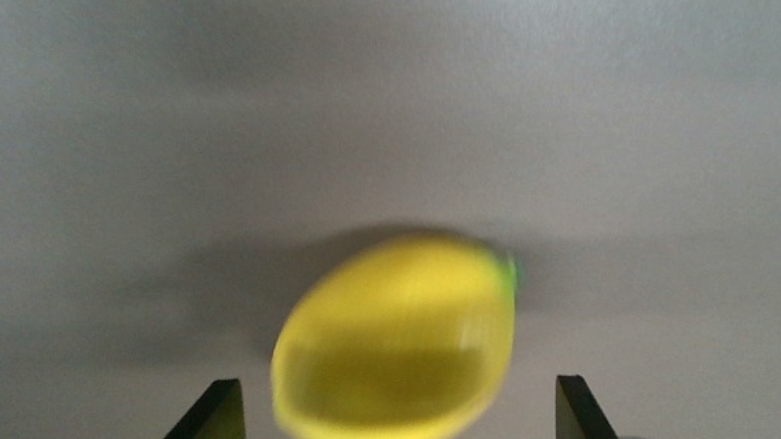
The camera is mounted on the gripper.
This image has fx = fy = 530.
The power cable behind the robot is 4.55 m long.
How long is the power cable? The power cable is 4.55 m long.
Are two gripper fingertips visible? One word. Yes
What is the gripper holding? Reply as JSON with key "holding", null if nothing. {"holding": null}
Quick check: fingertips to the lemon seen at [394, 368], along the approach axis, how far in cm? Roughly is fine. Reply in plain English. Around 1 centimeter forward.
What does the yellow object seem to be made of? Shiny plastic
